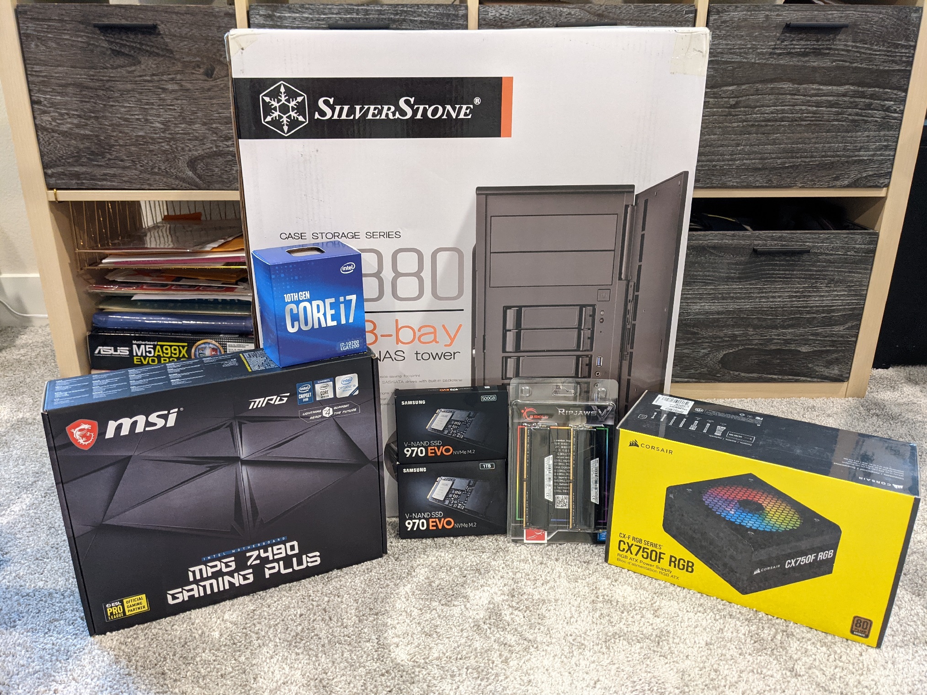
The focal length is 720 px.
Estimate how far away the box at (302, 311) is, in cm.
81.2
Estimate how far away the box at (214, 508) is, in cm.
82.4
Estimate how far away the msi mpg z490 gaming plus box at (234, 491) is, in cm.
82.4
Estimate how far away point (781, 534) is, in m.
0.79
